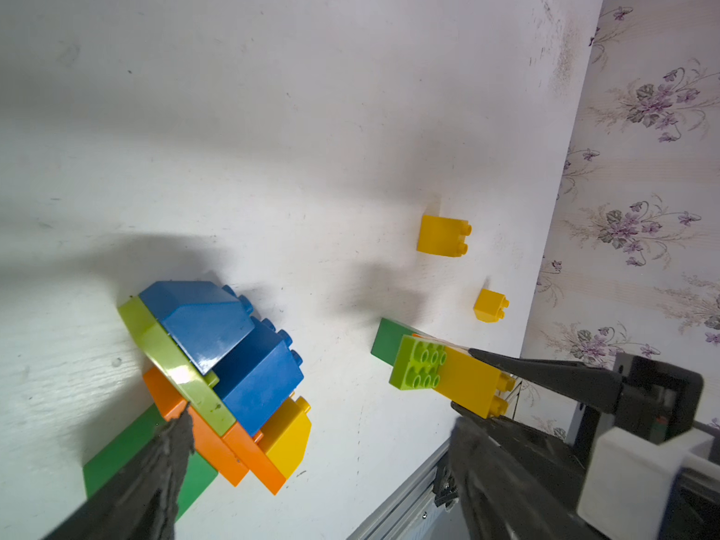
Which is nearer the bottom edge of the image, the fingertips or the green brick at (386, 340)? The fingertips.
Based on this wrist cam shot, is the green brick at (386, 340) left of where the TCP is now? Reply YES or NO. NO.
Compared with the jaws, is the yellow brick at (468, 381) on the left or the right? Right.
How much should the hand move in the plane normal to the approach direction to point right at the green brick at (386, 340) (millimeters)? Right by 57 millimeters, down by 91 millimeters.
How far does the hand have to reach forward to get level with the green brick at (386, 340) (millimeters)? 147 millimeters.
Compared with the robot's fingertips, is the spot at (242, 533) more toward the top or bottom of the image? Bottom.
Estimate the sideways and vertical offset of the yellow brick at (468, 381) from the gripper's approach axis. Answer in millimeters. Right by 106 millimeters, down by 86 millimeters.
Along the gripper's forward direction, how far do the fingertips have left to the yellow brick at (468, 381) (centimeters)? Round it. 10 centimeters.
